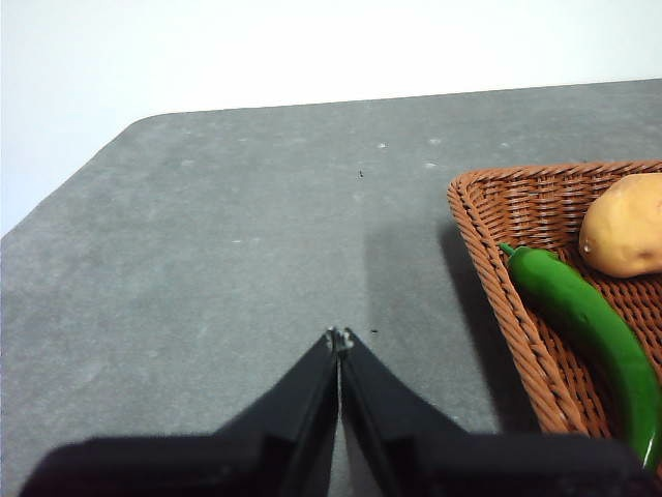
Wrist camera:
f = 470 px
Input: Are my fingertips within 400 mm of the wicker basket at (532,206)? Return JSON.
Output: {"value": true}
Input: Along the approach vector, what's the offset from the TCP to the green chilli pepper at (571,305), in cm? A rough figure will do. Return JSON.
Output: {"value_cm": 11}
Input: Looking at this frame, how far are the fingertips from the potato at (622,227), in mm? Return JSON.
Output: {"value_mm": 229}
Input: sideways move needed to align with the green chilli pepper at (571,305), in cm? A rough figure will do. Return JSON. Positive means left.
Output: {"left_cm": -13}
